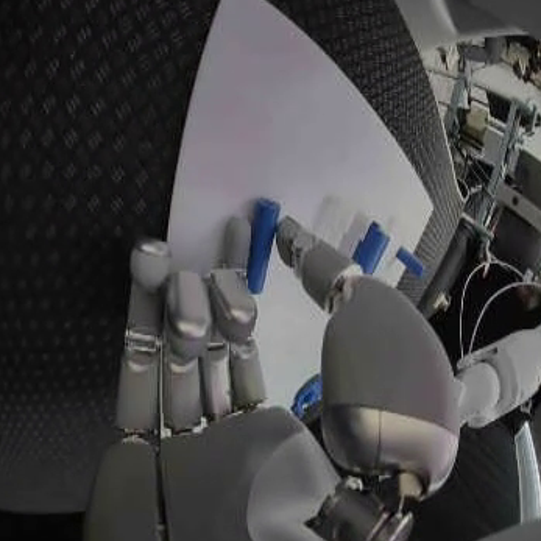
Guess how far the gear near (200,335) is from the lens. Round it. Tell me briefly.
I'd need a view that shows the gear, and this one doesn't.
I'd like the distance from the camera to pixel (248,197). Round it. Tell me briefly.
Measured from the camera, pixel (248,197) is 12 cm away.
